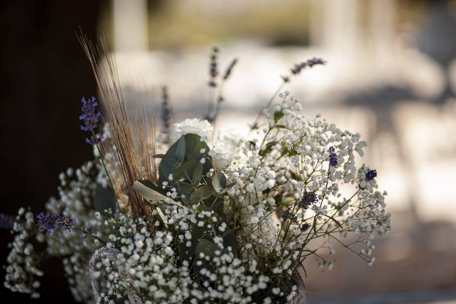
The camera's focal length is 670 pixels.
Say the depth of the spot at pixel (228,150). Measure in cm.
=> about 74.1 cm
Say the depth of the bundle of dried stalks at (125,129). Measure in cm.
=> about 75.1 cm
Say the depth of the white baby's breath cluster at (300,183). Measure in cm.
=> about 70.2 cm
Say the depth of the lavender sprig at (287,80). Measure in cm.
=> about 83.6 cm
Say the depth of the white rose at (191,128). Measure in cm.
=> about 74.9 cm
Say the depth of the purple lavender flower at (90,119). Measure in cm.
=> about 73.1 cm
